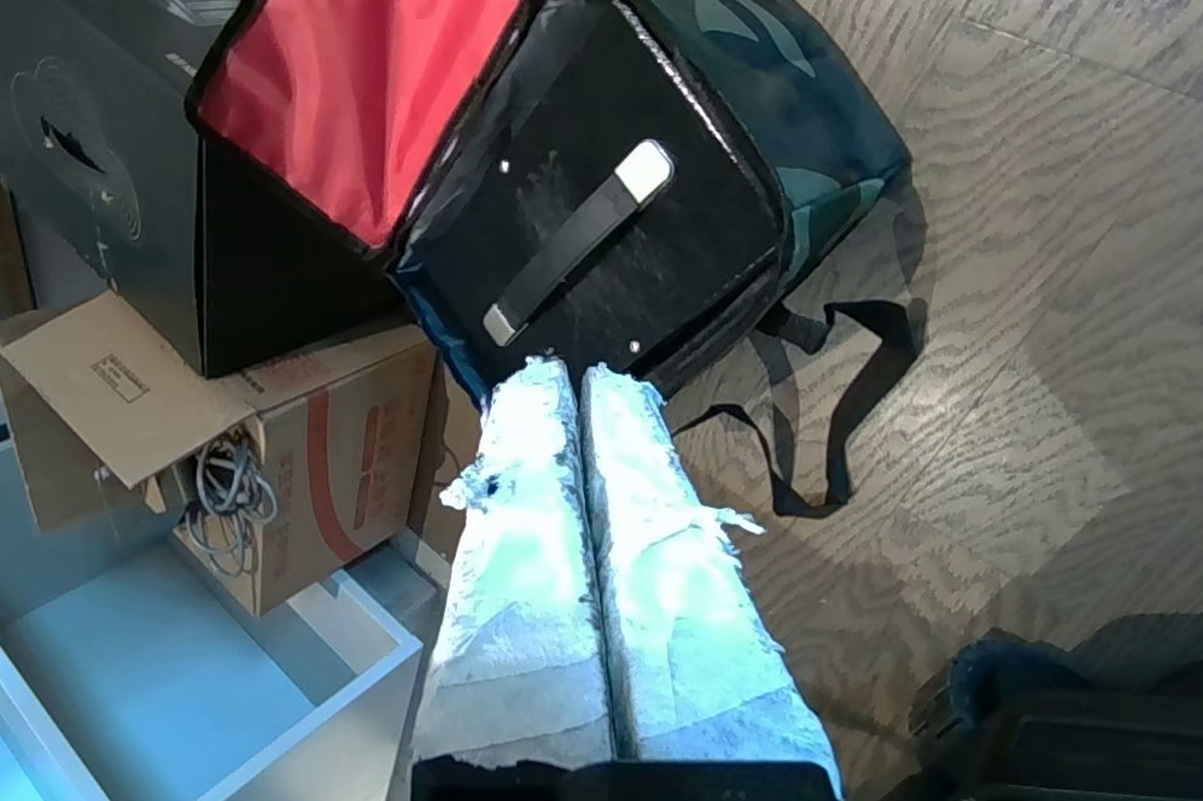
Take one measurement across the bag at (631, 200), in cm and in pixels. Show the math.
Actual span ≈ 41.0 cm
Opposite edges: (288, 200), (876, 200)
Apparent span = 876 - 288 = 588 px
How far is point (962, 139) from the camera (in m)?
0.47
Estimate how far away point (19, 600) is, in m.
1.17
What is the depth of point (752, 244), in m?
0.42
